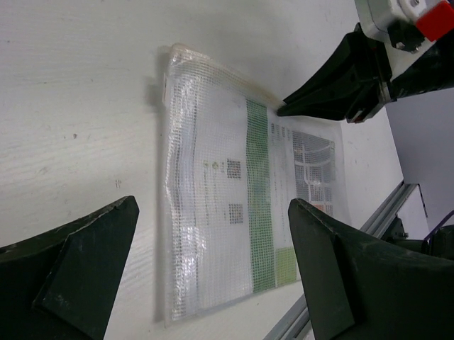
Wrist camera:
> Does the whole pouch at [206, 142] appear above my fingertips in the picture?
Yes.
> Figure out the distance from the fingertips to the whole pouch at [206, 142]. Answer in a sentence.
From the end effector fingertips to the whole pouch at [206, 142] it is 12.9 centimetres.
